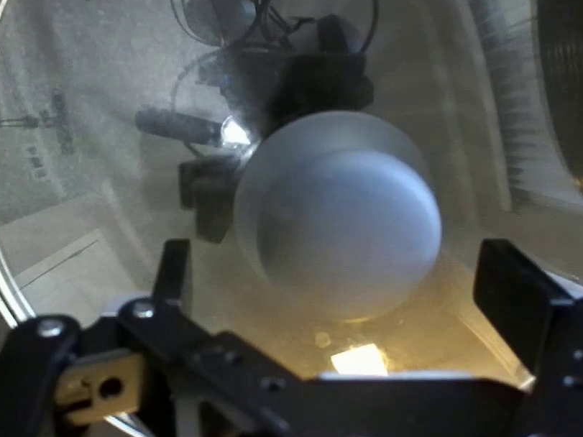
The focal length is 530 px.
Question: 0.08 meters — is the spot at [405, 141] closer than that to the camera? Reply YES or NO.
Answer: NO

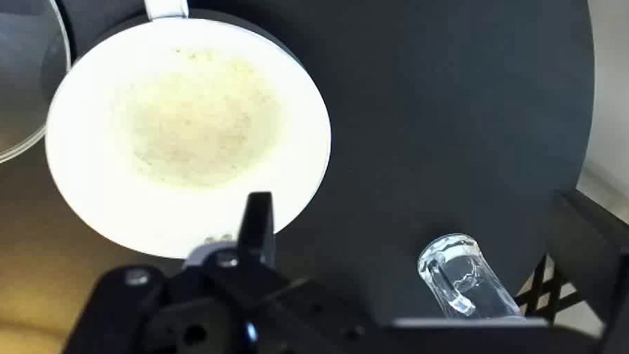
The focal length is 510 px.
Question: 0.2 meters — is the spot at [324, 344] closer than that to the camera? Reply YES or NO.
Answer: YES

